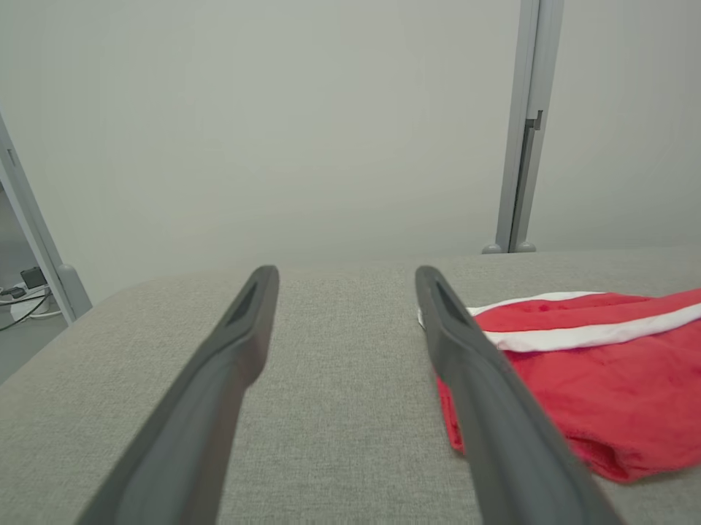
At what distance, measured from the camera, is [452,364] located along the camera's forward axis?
0.253ft

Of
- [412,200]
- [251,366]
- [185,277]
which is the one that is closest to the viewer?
[251,366]

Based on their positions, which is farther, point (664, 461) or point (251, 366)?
point (664, 461)

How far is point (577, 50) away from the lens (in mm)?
573

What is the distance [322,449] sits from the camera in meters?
0.225

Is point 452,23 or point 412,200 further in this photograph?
point 412,200

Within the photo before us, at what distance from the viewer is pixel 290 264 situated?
80.8cm

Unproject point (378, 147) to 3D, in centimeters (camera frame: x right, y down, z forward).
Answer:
(5.3, -22.0, 67.1)

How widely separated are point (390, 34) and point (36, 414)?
0.664m

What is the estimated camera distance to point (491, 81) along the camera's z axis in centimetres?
60.3

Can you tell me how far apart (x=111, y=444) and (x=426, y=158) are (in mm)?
619

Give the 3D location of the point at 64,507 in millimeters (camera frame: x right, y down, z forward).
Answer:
(-167, 144, 209)

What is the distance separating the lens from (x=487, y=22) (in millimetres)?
561

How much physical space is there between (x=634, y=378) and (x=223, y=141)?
2.302 feet

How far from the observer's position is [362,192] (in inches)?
28.18

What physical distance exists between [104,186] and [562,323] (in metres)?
0.855

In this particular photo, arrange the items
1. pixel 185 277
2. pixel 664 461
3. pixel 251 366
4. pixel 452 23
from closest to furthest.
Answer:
1. pixel 251 366
2. pixel 664 461
3. pixel 185 277
4. pixel 452 23

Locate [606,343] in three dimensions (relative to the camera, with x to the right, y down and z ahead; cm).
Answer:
(18.2, 5.7, 25.1)

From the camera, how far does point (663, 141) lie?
0.630 meters

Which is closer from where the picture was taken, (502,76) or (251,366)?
(251,366)

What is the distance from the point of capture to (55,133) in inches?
27.54

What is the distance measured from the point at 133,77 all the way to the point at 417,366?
71.1cm

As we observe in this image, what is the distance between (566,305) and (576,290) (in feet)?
0.224
